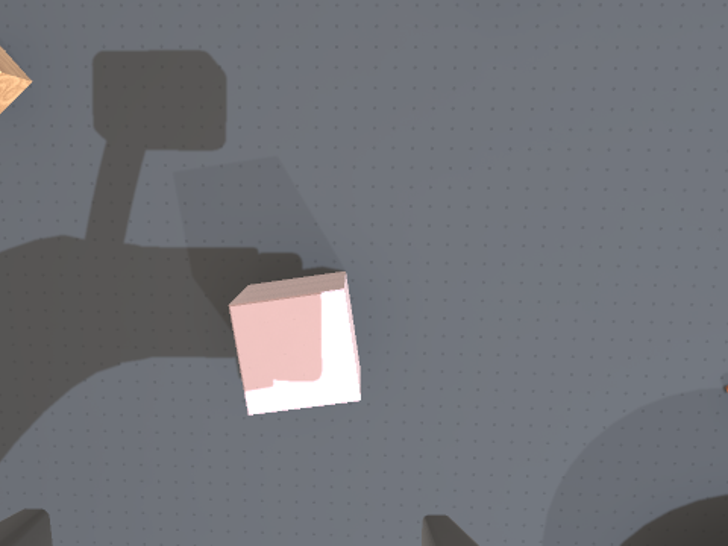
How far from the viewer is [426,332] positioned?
1.011 ft

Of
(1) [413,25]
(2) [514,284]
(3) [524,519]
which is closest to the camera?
(1) [413,25]

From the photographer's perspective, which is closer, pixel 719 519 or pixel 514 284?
pixel 514 284

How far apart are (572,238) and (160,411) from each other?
0.23 metres

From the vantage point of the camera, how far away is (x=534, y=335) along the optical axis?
1.015ft

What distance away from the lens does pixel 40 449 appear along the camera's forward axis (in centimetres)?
31.5

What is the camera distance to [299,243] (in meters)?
0.30

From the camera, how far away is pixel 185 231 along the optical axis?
298mm

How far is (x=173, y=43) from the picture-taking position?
283 millimetres

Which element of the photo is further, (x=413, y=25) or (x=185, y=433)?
(x=185, y=433)

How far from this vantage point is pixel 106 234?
0.30 m

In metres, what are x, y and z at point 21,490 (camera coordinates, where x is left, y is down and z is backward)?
(0.191, 0.122, -0.319)

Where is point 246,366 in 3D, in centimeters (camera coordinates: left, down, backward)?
(5.2, 4.1, -25.7)

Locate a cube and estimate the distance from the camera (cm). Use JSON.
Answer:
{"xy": [296, 343], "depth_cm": 25.6}

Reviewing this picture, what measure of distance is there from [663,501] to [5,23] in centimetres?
41.9

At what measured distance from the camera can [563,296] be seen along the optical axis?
1.005ft

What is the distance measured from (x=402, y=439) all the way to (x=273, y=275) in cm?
11.2

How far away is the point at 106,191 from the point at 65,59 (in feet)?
0.22
